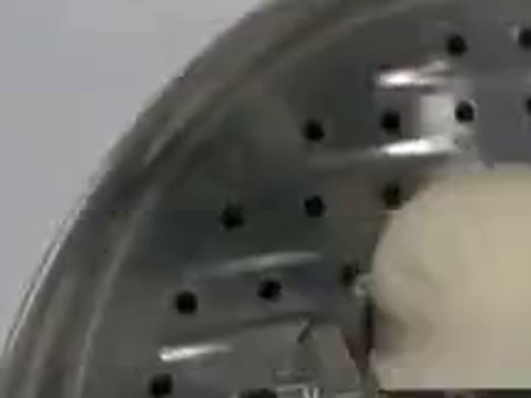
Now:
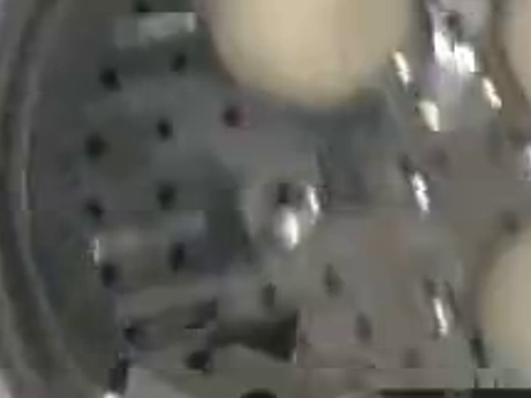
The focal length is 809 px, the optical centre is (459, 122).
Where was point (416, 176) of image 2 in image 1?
out of view
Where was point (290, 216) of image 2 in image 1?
out of view
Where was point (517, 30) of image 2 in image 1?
out of view
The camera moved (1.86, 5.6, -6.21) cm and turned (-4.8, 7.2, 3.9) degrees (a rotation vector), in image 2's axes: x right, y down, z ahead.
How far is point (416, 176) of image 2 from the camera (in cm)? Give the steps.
Match in image 1: out of view, so can't triangulate
Depth by eye ≈ 33.1 cm
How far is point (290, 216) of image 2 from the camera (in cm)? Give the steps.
Match in image 1: out of view, so can't triangulate
Depth by eye ≈ 31.3 cm
